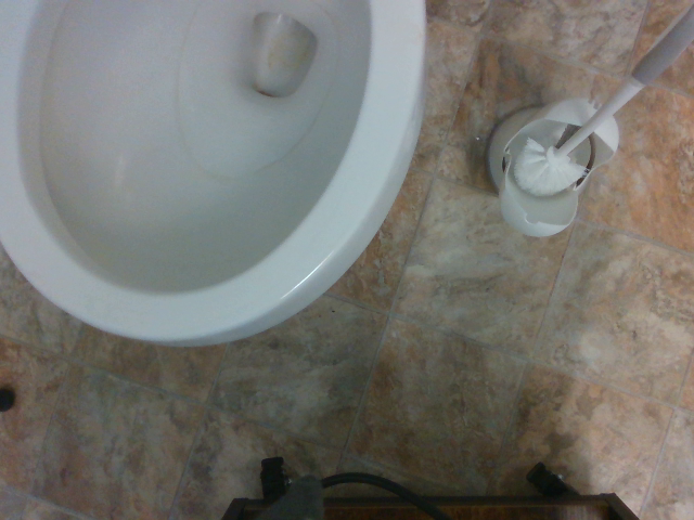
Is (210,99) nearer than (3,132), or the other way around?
(3,132)

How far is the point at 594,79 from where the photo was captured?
2.955 feet

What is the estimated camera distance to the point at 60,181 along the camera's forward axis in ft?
1.920

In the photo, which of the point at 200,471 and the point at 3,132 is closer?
the point at 3,132

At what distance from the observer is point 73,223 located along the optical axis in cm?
57.5

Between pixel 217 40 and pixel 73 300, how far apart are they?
0.361 metres

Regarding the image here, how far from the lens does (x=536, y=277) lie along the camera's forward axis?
2.956 ft

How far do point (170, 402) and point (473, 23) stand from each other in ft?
2.202

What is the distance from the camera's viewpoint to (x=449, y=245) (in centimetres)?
90.5

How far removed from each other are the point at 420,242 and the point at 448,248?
40 mm

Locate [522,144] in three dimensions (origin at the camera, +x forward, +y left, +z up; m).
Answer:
(0.838, -0.220, 0.136)

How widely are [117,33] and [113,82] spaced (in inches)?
1.84

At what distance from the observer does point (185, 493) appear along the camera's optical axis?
0.918 metres

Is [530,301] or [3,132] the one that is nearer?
[3,132]

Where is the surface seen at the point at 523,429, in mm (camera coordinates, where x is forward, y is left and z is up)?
(896, -236, -241)

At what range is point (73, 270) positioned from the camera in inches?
20.88

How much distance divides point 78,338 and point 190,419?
0.640 feet

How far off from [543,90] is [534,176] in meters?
0.166

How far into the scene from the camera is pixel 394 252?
906mm

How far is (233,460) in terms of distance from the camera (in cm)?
91.4

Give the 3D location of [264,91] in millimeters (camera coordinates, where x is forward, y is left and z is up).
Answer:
(802, 103, 195)
